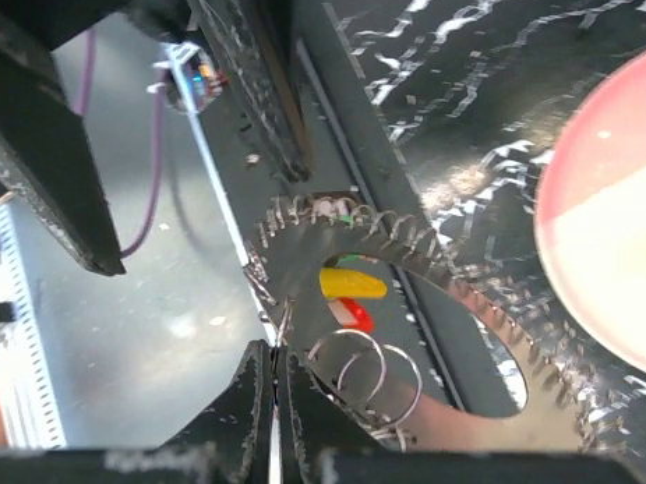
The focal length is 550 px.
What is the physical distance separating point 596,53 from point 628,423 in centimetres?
23.5

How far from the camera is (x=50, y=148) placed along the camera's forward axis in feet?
0.43

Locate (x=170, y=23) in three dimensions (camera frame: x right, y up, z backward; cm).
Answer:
(-11.8, 16.9, -42.4)

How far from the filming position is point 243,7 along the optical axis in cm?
11.1

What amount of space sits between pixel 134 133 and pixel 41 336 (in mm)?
289

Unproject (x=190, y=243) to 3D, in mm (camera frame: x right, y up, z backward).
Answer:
(-132, -2, -536)

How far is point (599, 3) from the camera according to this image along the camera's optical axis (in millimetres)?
373

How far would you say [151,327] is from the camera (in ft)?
1.82

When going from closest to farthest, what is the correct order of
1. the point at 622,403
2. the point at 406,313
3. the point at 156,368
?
the point at 622,403, the point at 406,313, the point at 156,368

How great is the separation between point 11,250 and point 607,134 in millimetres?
691

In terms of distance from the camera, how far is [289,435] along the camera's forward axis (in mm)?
81

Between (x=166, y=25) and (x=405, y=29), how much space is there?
18.5cm

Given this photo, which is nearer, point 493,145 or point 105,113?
point 493,145

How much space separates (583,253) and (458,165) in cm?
10.6

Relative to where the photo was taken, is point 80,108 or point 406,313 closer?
point 406,313

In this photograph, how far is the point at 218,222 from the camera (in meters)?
0.52

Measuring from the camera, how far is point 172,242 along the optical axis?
1.800 ft

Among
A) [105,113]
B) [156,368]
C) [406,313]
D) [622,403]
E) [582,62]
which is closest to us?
[622,403]

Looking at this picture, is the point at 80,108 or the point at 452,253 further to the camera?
the point at 80,108

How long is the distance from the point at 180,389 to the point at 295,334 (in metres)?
0.43

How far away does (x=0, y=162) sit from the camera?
0.12 m

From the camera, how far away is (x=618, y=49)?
365mm

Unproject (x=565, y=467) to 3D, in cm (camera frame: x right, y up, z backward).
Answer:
(1.5, -1.4, -3.3)
